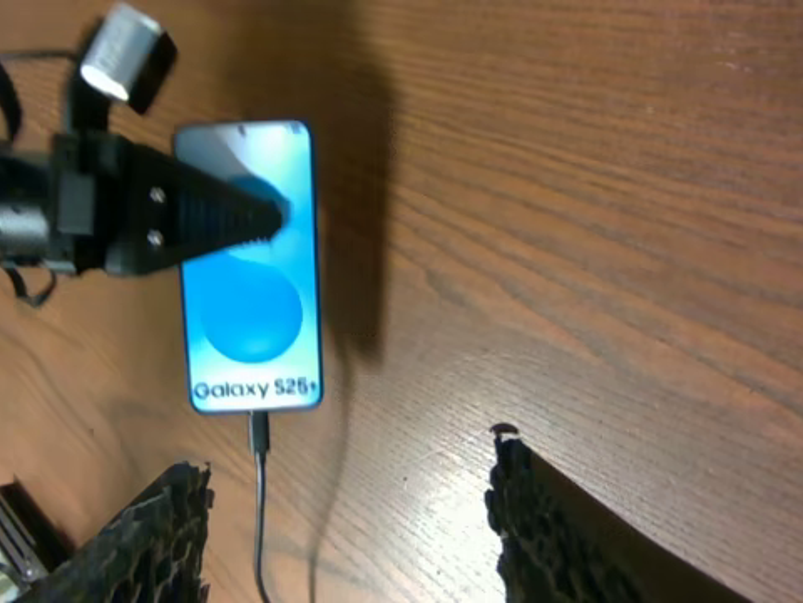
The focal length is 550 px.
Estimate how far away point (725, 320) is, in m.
0.230
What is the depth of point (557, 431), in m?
0.270
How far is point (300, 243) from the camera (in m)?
0.284
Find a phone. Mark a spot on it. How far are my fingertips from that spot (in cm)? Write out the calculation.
Where the fingertips would meet: at (328, 498), depth ≈ 9.5 cm
Phone: at (251, 283), depth ≈ 28.5 cm
Ahead = object depth - fingertip depth = 28.5 - 9.5 = 19.0 cm
Right of the fingertips ≈ -4.1 cm
Down from the fingertips ≈ -4.3 cm
Distance = √(ahead² + right² + down²) = √(19.0² + (-4.1)² + (-4.3)²) = 19.9 cm
